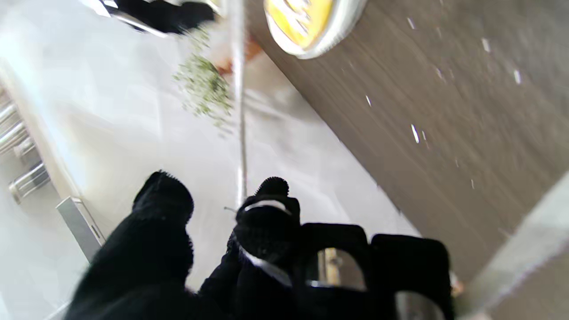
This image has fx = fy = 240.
What is the depth value of pixel x=347, y=215 (mm)?
446 mm

Can you tell how far pixel x=234, y=124 is from the camera (mm)?
503 mm

Camera-to-pixel x=104, y=153 range (mm)?
500 mm

Judging from the image, how far is pixel x=29, y=30 from pixel x=253, y=142 (mm)?
593 mm

What's the range from the camera to pixel x=29, y=30 (mm)?
549 mm

how far apart pixel x=17, y=109 and pixel x=234, y=124
I need it in mm.
500 mm

Please report the distance between the lens and pixel x=75, y=53. I need it in mm.
542 mm

